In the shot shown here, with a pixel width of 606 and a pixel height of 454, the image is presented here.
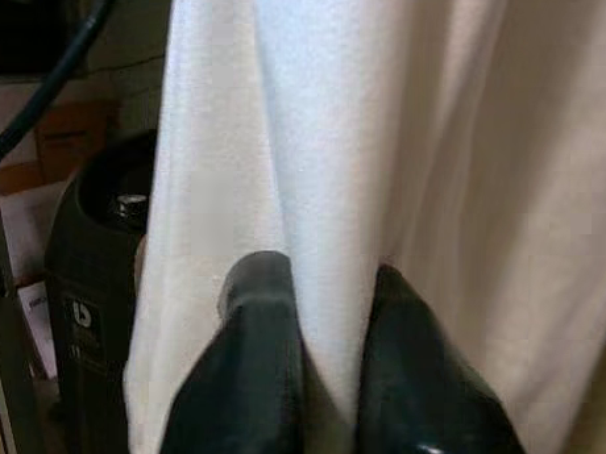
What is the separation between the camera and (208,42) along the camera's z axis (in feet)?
0.294

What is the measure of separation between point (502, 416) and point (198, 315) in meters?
0.069

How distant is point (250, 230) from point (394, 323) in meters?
0.041

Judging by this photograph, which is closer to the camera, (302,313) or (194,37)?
(302,313)

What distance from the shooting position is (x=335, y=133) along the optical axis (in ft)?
0.216

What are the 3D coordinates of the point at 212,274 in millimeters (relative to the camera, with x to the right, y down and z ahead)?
(-19, 10, 109)

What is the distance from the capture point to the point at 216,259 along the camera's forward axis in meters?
0.107

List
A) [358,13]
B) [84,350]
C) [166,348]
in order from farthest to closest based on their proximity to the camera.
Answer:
[84,350] > [166,348] > [358,13]

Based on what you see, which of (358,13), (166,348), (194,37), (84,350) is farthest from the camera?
(84,350)

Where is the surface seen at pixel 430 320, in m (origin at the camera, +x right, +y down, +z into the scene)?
(0.016, 0.012, 0.068)

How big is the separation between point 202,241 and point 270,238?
19 mm

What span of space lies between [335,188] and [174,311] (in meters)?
0.062

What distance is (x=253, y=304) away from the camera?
0.065 m

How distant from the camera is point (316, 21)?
0.213 feet

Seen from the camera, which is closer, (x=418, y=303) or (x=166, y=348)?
(x=418, y=303)

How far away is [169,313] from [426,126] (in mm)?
70

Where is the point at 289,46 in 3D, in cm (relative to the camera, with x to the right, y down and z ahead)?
(-0.2, -2.4, 6.9)

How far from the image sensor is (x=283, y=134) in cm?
7.4

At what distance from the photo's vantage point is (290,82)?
0.229 feet

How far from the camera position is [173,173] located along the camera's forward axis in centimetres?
10.4

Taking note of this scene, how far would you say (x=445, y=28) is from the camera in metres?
0.073
